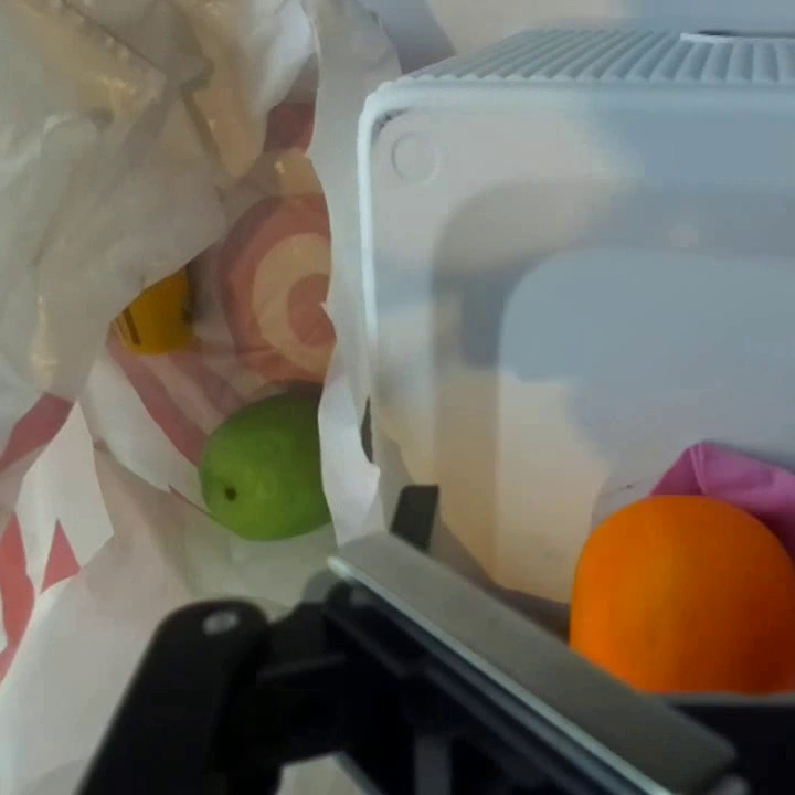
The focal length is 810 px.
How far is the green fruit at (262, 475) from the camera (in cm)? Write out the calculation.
Real size ≈ 7.3 cm
Edge pixels: (256, 400), (268, 541)
Size in the image = √((268 − 256)² + (541 − 400)²) = 142 px
Depth = focal length × real size / size in the image = 810 × 7.3 / 142 = 41.6 cm
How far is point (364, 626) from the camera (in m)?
0.11
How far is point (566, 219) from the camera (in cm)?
21.6
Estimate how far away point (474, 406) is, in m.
0.26
